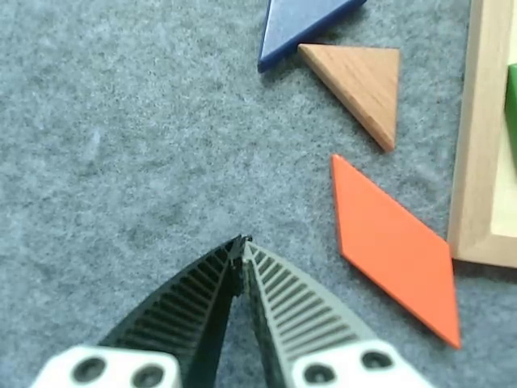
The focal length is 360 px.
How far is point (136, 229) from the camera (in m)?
0.134
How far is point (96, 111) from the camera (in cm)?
13.7
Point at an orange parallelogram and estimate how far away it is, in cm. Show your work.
Location: (396, 246)
Opposite edges: (371, 281), (420, 222)
Size in pixels = sqrt((420 - 371)^2 + (281 - 222)^2) = 77 px
Actual size ≈ 2.5 cm
Distance = focal length * actual size / size in pixels = 360 * 2.5 / 77 = 11.7 cm
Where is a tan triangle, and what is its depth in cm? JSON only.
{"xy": [363, 81], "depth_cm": 12.4}
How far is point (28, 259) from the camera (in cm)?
13.5
